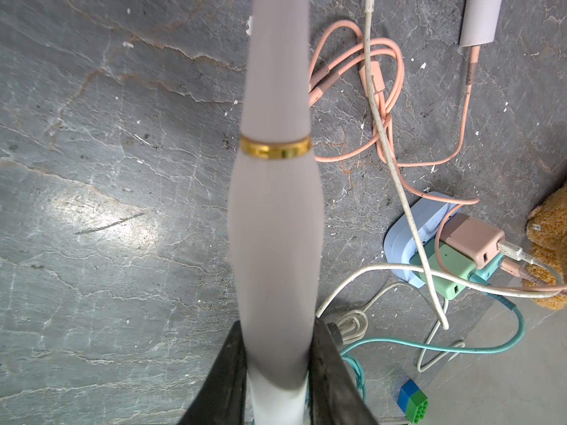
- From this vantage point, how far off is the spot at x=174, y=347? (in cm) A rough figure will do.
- It's 21 centimeters away.
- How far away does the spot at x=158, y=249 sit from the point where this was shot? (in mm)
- Its depth is about 171 millimeters.
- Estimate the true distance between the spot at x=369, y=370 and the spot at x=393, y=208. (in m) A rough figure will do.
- It comes to 0.29 meters.
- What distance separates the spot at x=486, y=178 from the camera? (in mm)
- The spot at x=486, y=178 sits about 341 millimeters away.
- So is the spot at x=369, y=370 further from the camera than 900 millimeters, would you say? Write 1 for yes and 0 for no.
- 0
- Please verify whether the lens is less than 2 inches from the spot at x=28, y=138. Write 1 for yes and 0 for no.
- 0
